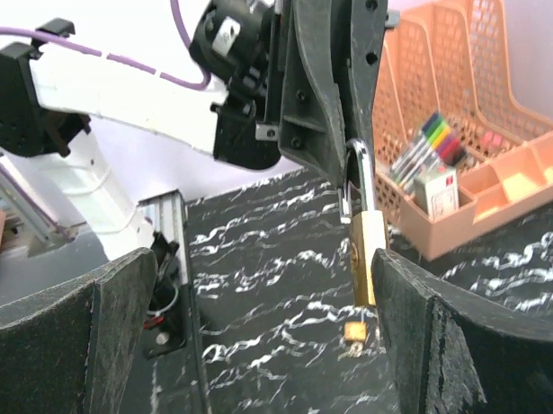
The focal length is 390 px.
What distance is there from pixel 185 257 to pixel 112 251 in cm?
21.4

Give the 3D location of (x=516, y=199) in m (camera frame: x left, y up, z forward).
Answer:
(-0.394, 0.012, 0.629)

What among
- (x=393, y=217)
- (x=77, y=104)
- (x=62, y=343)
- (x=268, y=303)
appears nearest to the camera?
(x=62, y=343)

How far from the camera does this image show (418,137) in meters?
0.67

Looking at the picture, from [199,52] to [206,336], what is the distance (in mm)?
438

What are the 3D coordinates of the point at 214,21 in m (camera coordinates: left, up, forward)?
(0.047, 0.142, 0.299)

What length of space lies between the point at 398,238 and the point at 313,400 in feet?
1.01

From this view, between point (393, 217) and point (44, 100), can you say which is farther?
point (393, 217)

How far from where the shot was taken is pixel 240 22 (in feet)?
0.97

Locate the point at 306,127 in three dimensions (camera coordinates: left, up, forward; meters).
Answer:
(-0.019, 0.050, 0.250)

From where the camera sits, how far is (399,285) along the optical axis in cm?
11.4

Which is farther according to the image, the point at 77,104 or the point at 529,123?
the point at 529,123

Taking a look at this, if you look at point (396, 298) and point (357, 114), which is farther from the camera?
point (357, 114)

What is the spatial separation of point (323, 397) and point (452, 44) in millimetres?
654

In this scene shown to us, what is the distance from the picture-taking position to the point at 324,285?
0.63m

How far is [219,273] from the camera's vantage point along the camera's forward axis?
0.70 meters

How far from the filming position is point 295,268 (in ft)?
2.20

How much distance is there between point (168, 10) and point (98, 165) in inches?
13.70

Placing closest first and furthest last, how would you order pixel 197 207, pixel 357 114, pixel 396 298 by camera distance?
pixel 396 298 → pixel 357 114 → pixel 197 207

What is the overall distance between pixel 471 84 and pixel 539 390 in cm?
78.5

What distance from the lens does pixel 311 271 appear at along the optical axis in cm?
65.9

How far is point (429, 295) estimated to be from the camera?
3.69 inches

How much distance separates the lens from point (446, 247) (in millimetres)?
624
